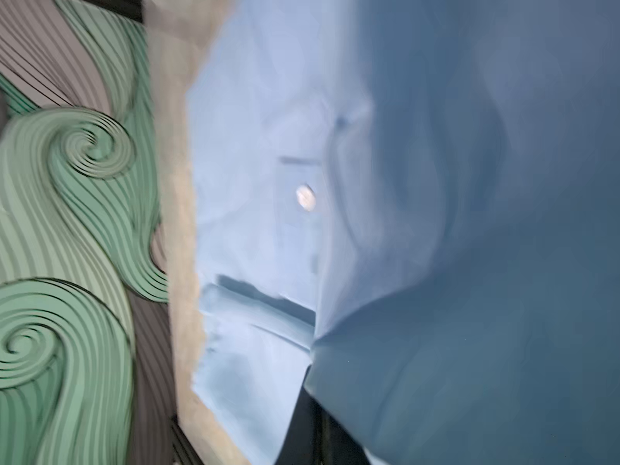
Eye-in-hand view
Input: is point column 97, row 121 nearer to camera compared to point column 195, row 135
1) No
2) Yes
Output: 1)
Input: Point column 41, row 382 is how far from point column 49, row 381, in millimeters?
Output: 9 mm
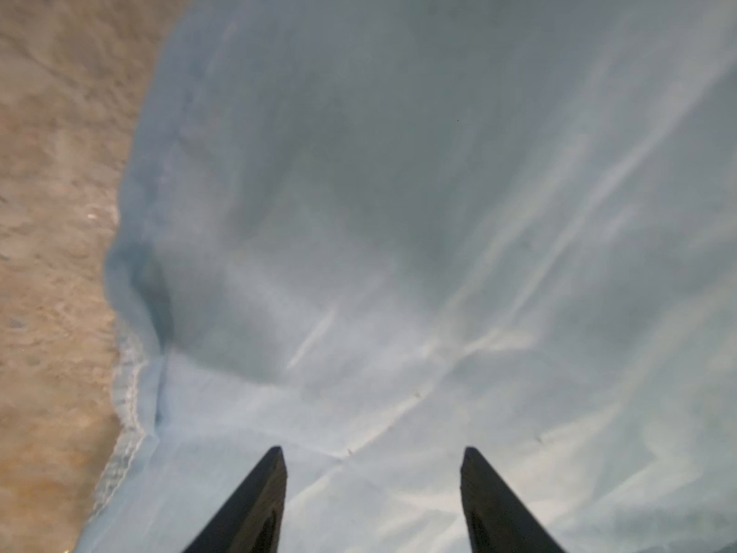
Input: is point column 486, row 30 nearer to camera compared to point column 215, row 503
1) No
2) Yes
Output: 2)
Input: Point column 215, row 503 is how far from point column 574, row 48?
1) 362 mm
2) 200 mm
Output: 2)
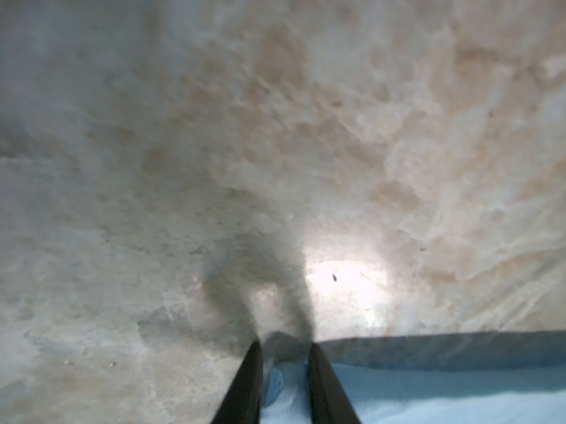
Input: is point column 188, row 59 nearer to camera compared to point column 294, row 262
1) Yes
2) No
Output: 1)
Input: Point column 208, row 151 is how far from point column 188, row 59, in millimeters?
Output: 19 mm
